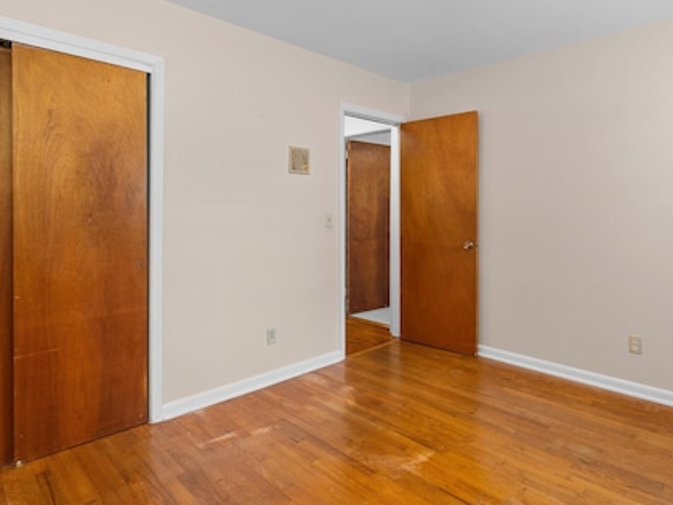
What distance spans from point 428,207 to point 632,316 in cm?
175

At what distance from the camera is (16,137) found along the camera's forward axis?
2.03 metres

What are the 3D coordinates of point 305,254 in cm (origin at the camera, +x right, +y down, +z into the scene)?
(-24, 0, 333)

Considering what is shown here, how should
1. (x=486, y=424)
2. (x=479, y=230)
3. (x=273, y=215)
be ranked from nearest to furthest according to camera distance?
1. (x=486, y=424)
2. (x=273, y=215)
3. (x=479, y=230)

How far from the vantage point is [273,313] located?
3.15 meters

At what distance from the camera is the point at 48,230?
84.7 inches

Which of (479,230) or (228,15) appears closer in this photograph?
(228,15)

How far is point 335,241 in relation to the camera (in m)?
3.52

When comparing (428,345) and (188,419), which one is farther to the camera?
(428,345)

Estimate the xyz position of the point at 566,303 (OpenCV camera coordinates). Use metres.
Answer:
(1.73, 0.37, 3.22)

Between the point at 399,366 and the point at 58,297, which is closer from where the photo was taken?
the point at 58,297

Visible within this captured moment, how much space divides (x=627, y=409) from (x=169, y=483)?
270cm

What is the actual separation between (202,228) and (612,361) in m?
2.94

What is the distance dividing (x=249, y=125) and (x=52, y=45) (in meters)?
1.16

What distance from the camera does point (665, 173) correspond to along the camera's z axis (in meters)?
2.71

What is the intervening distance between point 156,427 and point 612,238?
126 inches

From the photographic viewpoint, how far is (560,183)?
125 inches

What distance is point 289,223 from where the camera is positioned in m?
3.20

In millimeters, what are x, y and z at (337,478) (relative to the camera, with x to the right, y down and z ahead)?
(6, 1040, 2073)

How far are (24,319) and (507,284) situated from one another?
3255 millimetres

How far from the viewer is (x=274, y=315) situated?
125 inches

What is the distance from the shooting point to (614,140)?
289 cm

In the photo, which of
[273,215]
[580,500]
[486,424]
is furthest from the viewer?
[273,215]
